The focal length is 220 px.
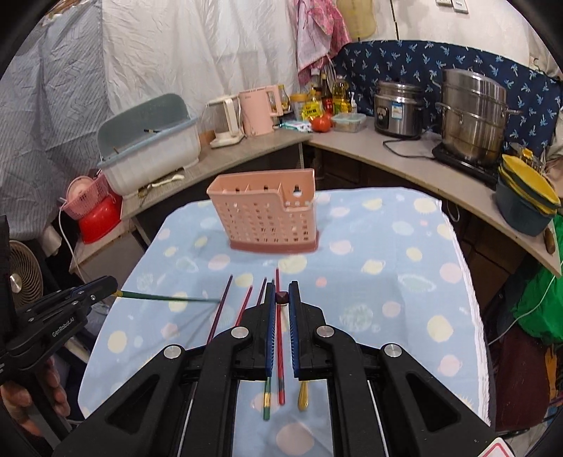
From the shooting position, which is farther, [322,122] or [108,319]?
[322,122]

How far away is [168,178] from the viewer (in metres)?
0.718

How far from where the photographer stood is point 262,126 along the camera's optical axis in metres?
0.920

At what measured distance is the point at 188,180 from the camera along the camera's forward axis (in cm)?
66.6

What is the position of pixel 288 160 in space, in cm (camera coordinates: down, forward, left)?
(-37.5, 102.4, -2.7)

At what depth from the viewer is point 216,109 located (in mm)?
835

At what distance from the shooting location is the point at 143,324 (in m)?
0.338

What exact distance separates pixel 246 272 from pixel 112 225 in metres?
0.677

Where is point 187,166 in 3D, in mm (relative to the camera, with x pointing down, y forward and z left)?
(-272, 757, 369)

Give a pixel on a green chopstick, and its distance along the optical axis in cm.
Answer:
(168, 298), 36.8 cm

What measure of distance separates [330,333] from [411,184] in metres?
0.688

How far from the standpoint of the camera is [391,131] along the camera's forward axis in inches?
32.01

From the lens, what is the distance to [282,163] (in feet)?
3.539

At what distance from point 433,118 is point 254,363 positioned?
1.314m

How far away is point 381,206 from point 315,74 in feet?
3.691

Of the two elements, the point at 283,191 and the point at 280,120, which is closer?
the point at 283,191

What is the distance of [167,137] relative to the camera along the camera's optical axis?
0.624 meters
